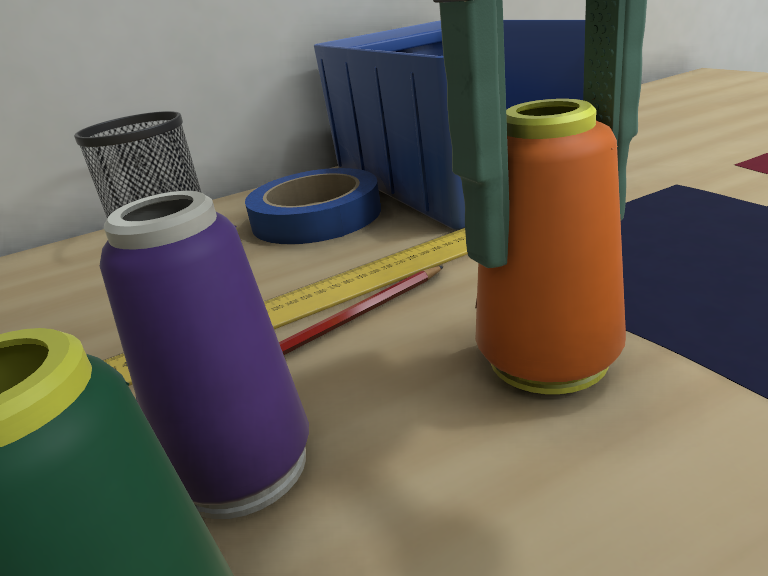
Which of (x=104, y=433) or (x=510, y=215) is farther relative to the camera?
(x=510, y=215)

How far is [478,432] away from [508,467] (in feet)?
0.076

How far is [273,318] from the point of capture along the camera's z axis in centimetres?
35.9

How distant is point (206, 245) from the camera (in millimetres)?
192

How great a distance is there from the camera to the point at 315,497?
234 millimetres

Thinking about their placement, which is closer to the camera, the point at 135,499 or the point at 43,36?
the point at 135,499

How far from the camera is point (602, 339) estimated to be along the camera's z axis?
0.810ft

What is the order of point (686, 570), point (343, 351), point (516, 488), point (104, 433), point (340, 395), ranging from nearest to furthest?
point (104, 433), point (686, 570), point (516, 488), point (340, 395), point (343, 351)

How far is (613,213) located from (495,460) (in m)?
0.108

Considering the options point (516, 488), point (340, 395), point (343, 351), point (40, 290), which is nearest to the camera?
point (516, 488)

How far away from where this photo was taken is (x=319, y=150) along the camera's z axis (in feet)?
2.133

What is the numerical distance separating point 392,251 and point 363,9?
0.322 meters

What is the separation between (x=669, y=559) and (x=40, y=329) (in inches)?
7.67

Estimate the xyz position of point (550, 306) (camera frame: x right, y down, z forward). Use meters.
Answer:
(0.067, 0.007, 0.238)

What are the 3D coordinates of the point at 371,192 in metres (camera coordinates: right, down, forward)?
(-0.010, -0.077, 0.479)

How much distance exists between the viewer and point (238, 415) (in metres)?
0.210

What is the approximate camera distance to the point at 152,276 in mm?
185

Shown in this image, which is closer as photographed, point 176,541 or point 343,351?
point 176,541

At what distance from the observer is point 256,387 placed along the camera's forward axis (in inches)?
8.38

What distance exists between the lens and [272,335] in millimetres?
224

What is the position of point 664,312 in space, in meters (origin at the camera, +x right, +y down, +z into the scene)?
(0.148, 0.013, 0.314)

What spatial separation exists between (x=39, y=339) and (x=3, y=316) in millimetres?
351

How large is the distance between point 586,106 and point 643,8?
0.041 m
